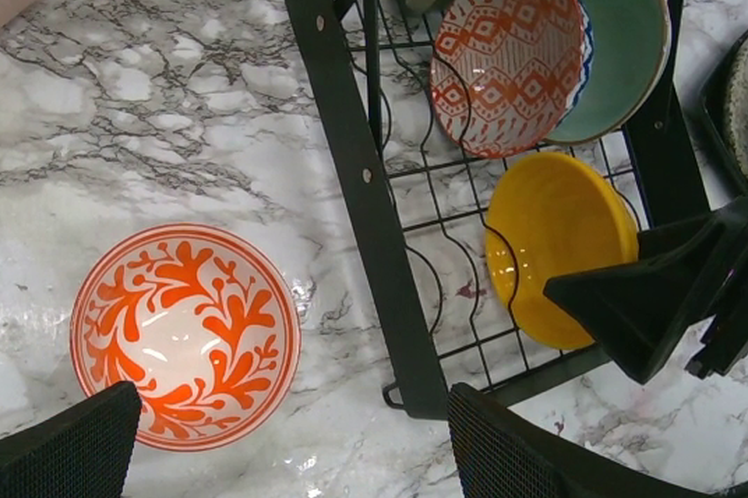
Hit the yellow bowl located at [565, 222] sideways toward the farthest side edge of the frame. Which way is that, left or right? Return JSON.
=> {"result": "left"}
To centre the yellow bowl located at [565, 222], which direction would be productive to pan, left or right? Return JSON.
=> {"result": "right"}
